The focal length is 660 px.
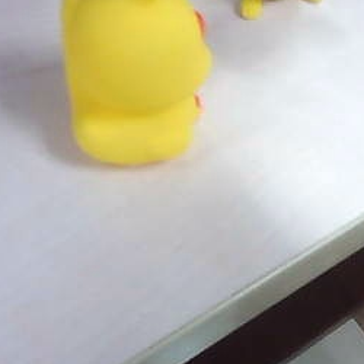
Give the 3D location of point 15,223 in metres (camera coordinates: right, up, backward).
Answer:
(-0.045, -0.011, -0.180)

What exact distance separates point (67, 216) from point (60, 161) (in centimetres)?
1.9

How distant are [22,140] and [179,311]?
70 mm

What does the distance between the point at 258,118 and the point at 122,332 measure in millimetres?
77

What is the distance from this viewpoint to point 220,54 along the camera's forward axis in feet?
0.710

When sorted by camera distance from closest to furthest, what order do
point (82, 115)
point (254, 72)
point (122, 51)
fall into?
point (122, 51) < point (82, 115) < point (254, 72)

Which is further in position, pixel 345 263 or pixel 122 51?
pixel 345 263

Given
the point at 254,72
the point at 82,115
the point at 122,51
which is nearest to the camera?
the point at 122,51

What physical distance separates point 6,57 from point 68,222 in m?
0.066

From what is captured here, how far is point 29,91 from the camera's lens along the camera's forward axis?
8.11 inches

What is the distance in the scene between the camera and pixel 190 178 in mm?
189

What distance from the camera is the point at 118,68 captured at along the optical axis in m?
0.162

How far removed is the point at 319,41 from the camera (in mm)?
221

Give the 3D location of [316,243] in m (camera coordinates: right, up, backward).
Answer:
(0.036, -0.017, -0.178)

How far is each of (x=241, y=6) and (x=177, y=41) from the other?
7.4 cm

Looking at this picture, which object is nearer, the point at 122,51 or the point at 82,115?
the point at 122,51

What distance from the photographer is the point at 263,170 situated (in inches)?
7.50

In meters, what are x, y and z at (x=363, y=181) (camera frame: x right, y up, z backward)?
(0.052, 0.000, -0.189)

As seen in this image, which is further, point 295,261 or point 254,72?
point 254,72

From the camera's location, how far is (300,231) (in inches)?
7.08

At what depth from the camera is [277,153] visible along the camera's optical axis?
194 mm

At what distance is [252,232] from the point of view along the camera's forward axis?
17.9 centimetres
